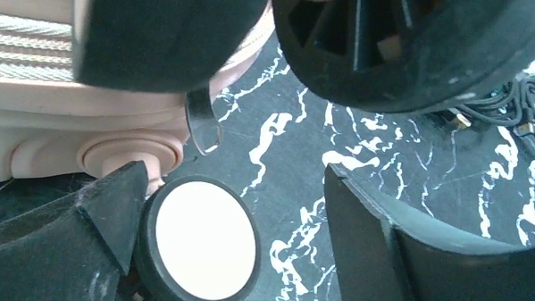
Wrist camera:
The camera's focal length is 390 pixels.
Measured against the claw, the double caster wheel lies left.
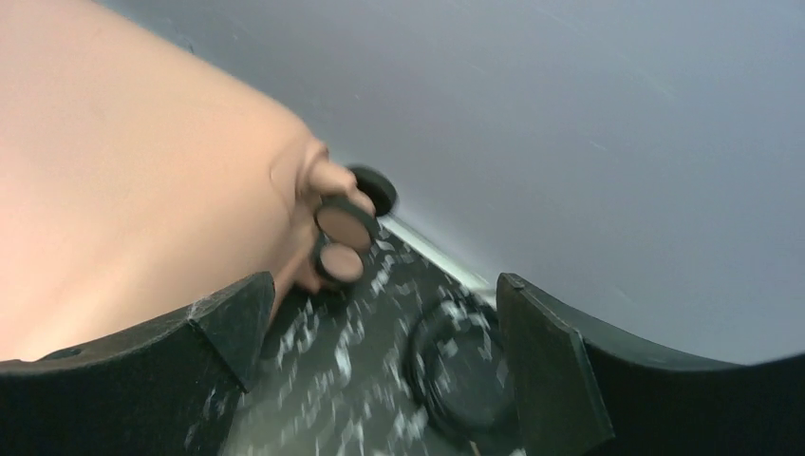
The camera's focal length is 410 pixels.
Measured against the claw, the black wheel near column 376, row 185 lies left.
